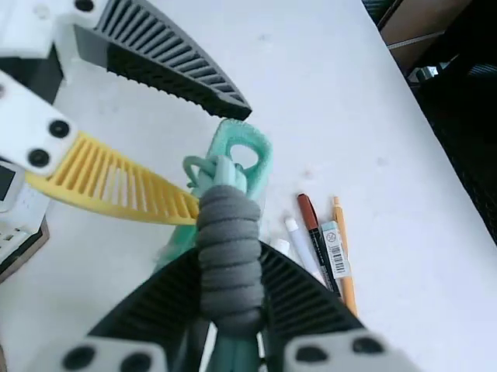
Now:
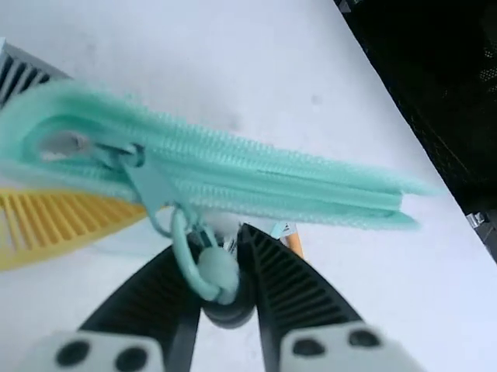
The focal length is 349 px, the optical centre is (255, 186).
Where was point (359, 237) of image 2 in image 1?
[409, 293]
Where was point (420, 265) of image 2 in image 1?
[464, 332]
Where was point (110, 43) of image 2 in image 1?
hidden
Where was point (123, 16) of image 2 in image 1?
[243, 74]
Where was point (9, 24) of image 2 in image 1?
hidden
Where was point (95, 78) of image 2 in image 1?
[214, 119]
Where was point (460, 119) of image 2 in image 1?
out of view
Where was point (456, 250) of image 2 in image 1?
out of view
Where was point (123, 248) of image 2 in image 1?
hidden
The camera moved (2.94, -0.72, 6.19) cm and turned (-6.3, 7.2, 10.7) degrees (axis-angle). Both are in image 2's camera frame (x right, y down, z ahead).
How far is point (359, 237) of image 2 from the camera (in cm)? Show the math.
Match in image 1: (409, 293)
Lens distortion: small
With the camera's turn undone = (409, 293) rotated by (6.3, -7.2, -10.7) degrees = (369, 224)
Parallax in y = 224 − 237 = -13 px
Pixels from centre = 224 − 186 = 38 px
Depth = (focal length × move down − pixels from centre × move ahead) / parallax = (349 × (-0.72) − 38 × 6.19) / (-13) = (-251.28 − 235.22) / (-13) = -486.5 / (-13) = 37.4 cm
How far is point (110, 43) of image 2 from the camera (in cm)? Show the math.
Match in image 1: hidden, so can't triangulate
Depth by eye ≈ 31.7 cm
